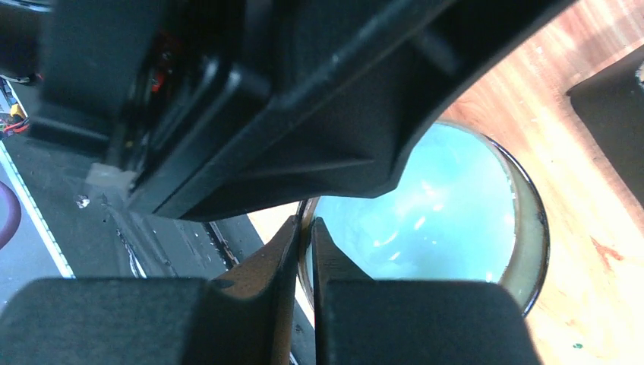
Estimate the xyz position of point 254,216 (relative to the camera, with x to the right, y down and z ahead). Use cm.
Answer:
(-4.9, 2.7, 24.9)

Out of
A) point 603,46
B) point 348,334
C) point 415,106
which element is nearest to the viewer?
point 348,334

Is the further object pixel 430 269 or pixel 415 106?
pixel 430 269

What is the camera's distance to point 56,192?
0.866ft

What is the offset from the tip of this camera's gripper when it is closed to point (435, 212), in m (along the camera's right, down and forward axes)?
(0.073, -0.001, 0.039)

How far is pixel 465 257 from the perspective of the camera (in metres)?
0.180

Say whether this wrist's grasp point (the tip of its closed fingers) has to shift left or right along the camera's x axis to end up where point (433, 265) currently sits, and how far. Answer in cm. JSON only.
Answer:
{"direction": "right", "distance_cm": 7.1}

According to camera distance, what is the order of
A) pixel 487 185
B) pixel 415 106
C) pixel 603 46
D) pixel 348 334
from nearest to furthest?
pixel 348 334, pixel 415 106, pixel 487 185, pixel 603 46

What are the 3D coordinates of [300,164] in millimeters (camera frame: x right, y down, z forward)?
(-4, -4, 74)

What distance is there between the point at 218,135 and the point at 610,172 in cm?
26.9

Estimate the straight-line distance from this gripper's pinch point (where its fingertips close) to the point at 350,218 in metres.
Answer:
0.040

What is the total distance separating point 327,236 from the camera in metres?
0.118

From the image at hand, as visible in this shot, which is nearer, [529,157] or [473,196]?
[473,196]

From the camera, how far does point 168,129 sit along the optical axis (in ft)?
0.173

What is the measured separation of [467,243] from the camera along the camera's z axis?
181mm

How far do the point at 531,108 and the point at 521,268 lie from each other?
0.383ft

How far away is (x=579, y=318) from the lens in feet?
0.720

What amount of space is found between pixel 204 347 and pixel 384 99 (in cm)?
5.2

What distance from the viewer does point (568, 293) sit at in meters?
0.220

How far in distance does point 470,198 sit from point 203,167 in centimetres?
16.2

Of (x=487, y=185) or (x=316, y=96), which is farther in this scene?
(x=487, y=185)

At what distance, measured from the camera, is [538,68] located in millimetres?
220

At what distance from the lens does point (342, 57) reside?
0.035 m

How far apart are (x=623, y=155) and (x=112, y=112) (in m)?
0.249

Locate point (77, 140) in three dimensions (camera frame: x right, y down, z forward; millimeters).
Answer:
(-39, -6, 52)

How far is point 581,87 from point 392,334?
23.3cm

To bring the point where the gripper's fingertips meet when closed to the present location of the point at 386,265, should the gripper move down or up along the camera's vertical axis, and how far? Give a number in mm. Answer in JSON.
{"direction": "down", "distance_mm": 29}
